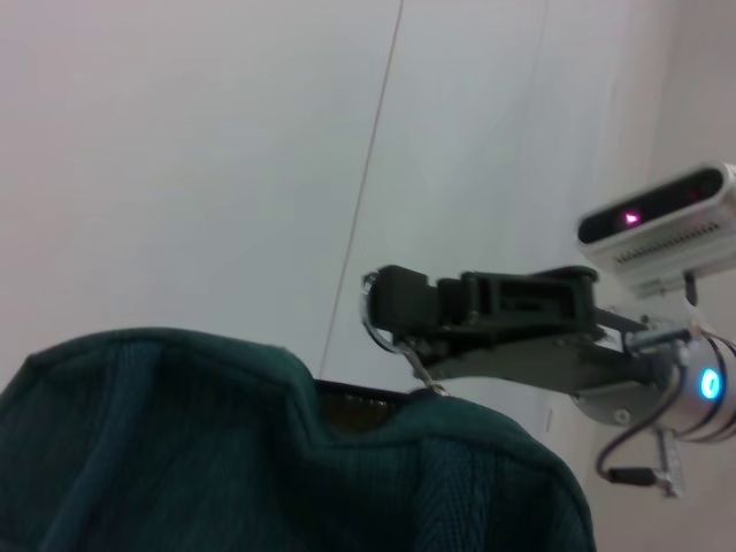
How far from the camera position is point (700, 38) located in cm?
151.1

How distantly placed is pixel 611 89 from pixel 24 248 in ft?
3.54

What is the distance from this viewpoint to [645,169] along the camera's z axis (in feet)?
4.83

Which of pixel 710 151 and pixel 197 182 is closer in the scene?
pixel 197 182

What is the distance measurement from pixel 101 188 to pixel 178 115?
0.262 ft

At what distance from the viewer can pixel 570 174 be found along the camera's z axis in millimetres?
1130

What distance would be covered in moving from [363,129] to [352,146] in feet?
0.08

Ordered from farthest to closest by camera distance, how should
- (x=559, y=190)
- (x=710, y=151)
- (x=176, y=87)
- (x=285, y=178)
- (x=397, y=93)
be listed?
(x=710, y=151), (x=559, y=190), (x=397, y=93), (x=285, y=178), (x=176, y=87)

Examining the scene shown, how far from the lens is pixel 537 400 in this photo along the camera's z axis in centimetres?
115.4

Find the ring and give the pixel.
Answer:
[370, 328]

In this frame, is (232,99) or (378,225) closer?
(232,99)

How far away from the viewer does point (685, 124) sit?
1.48 meters

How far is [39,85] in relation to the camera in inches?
16.40

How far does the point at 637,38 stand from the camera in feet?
4.30

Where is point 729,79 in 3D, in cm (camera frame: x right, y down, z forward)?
(76.6, -41.5, 146.8)

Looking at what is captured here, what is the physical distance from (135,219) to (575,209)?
862 mm

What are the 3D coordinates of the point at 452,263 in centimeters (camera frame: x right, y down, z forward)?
(11.2, -1.9, 85.1)

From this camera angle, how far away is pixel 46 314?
43.9cm
